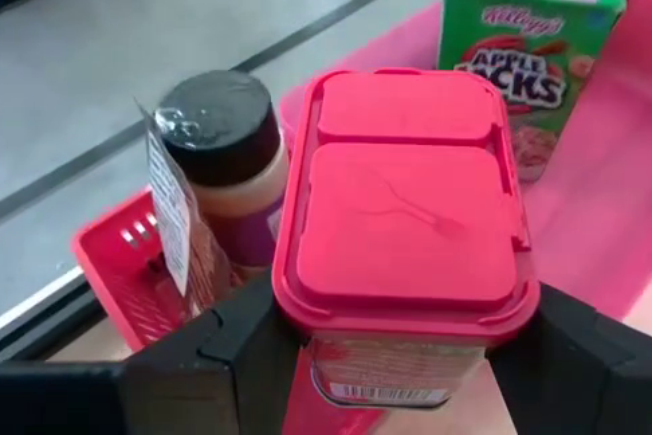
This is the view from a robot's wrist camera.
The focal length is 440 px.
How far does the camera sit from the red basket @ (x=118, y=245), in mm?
224 millimetres
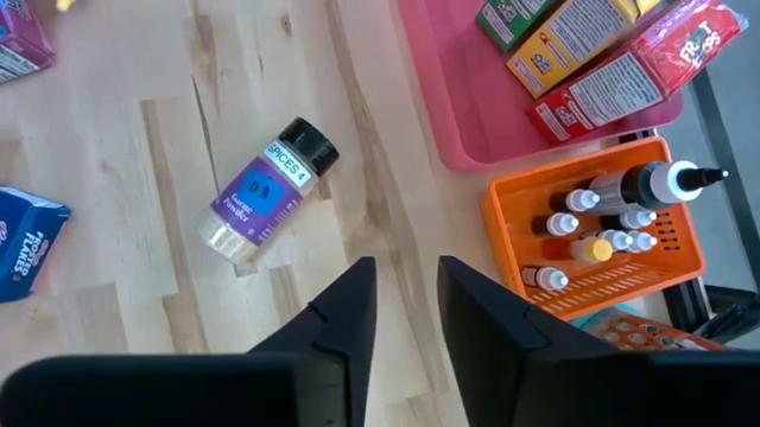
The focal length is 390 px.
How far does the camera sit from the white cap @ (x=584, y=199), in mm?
300 millimetres
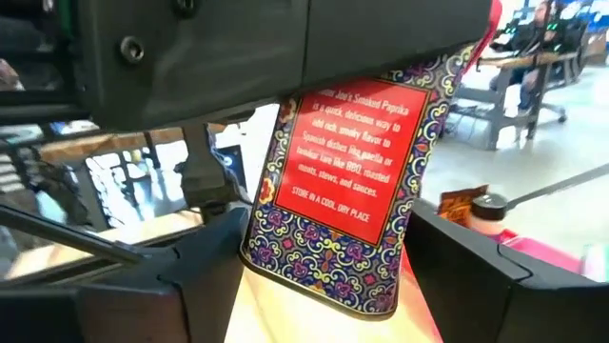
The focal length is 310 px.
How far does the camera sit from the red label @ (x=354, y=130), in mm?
79 millimetres
